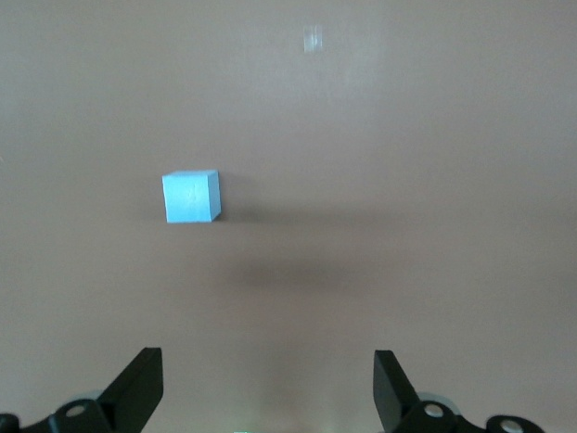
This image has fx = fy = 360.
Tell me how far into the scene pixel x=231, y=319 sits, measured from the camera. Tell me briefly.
Close to 56.1 centimeters.
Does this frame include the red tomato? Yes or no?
no
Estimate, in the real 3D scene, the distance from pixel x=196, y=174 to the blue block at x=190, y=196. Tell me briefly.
Looks like 2.9 centimeters.
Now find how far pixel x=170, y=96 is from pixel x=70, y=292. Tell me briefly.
Just about 34.3 centimeters.
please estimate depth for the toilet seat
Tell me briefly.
I can't find the toilet seat in this picture.
